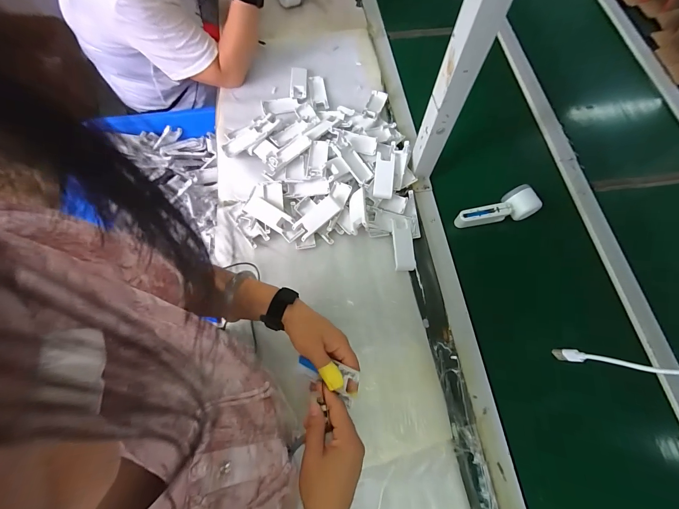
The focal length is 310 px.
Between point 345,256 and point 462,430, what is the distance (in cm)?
35.4

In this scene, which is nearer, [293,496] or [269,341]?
[293,496]

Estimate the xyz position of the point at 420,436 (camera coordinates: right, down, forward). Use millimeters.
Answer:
(128, 286, 486)

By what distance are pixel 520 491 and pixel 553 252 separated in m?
0.526

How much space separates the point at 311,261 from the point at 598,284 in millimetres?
654

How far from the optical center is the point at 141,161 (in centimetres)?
79.0

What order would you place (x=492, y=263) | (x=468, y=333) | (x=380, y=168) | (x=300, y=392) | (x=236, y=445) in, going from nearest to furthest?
(x=236, y=445) < (x=300, y=392) < (x=468, y=333) < (x=380, y=168) < (x=492, y=263)

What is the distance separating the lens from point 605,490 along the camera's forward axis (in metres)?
0.555

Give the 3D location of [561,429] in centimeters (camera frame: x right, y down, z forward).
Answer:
(46.3, 36.6, 64.3)

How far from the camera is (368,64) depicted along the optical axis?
2.531 ft

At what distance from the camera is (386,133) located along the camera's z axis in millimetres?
684

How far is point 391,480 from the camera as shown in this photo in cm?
47.1

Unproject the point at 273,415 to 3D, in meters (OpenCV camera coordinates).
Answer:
(-0.070, 0.172, 0.330)

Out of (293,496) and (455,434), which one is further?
(455,434)

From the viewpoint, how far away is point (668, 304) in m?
0.672

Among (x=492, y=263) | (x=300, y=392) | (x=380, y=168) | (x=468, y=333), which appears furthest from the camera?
(x=492, y=263)

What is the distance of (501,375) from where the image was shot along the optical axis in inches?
29.46

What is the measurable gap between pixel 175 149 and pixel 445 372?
2.728 feet

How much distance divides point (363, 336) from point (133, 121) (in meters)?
0.789

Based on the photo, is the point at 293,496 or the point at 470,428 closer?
the point at 293,496

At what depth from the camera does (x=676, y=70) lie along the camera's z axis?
31.01 inches

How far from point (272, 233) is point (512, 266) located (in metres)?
0.627

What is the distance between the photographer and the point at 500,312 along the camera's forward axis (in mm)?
810
